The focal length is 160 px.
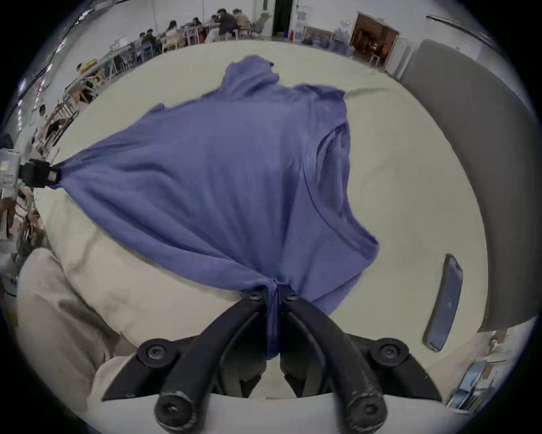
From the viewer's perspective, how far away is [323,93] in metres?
0.256

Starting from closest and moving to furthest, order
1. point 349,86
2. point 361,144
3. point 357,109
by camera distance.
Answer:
point 361,144 < point 357,109 < point 349,86

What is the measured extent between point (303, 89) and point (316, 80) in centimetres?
11.7

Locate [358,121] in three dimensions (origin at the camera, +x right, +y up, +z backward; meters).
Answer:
(0.167, 0.183, -0.244)

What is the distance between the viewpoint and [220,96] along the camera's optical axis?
236 millimetres

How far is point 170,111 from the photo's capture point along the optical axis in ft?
0.508

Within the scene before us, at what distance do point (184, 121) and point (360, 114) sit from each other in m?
0.326

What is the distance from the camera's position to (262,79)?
25.0 centimetres

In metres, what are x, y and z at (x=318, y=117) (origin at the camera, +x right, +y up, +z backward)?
(0.082, 0.171, -0.237)

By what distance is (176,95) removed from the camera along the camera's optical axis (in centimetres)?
24.9

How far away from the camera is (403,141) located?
9.62 inches

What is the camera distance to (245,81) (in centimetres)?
24.6

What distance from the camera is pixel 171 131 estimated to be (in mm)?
150

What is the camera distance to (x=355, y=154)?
20.8 cm

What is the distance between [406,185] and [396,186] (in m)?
0.028

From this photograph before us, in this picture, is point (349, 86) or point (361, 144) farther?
point (349, 86)

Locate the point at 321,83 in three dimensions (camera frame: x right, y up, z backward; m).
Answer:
(0.131, 0.343, -0.306)

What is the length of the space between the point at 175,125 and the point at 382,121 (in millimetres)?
395

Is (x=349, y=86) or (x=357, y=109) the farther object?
(x=349, y=86)

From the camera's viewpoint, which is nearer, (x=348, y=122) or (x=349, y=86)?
(x=348, y=122)

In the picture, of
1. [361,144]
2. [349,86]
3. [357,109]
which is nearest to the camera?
[361,144]

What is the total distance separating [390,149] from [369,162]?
0.082 m

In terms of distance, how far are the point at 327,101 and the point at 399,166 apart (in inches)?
7.31
